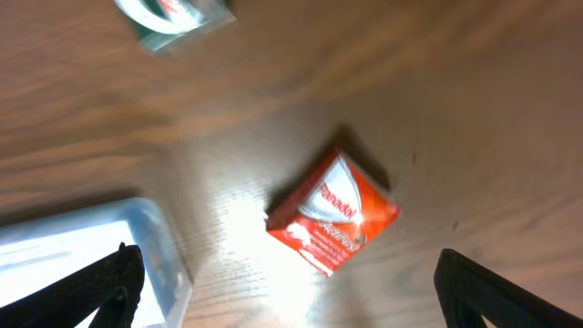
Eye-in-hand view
left or right of the gripper, the packet seen at (334, 213)?
Answer: right
Would a 6 in advance of the TCP along its approach vector fall short of the packet seen at (334, 213)? Write 1 for yes and 0 for no.
Answer: 0
